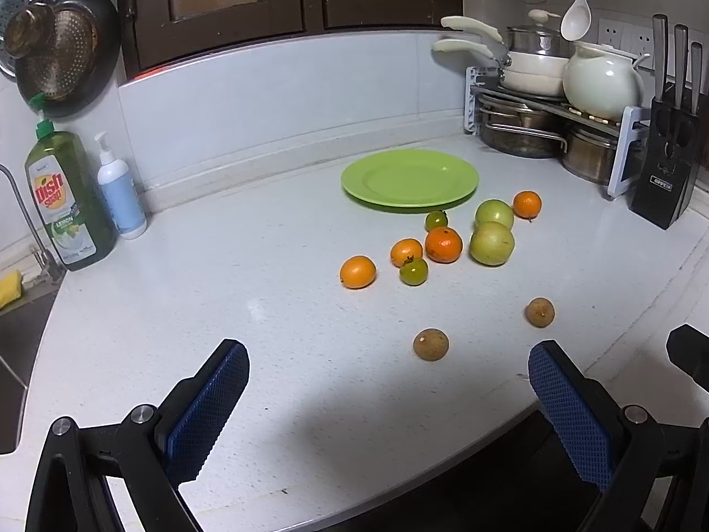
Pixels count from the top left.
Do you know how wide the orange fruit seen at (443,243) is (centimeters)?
roughly 4.2 cm
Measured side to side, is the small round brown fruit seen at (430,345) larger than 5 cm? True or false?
False
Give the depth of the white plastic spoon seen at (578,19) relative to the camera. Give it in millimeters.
It's about 485 mm away.
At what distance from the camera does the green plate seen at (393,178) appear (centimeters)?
About 56.5 cm.
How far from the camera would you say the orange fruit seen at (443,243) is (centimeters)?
The depth is 36.8 cm.
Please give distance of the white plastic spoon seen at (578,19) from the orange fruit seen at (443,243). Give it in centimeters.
I get 56.2 cm.
